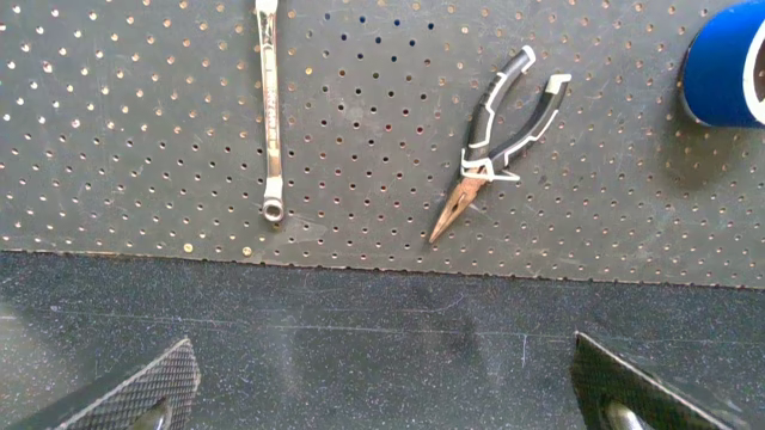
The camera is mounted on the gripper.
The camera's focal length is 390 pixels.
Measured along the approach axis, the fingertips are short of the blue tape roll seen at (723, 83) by 24.4 cm.
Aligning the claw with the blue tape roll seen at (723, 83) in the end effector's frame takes 24.3 cm right and 3.5 cm up.
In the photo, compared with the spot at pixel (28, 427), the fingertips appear higher.
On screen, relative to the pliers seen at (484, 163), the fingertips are lower.
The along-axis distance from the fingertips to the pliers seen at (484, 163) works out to 23.3 cm.
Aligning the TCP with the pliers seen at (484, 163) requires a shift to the right.
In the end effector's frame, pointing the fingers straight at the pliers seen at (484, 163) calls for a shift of 7.4 cm right and 2.7 cm down.
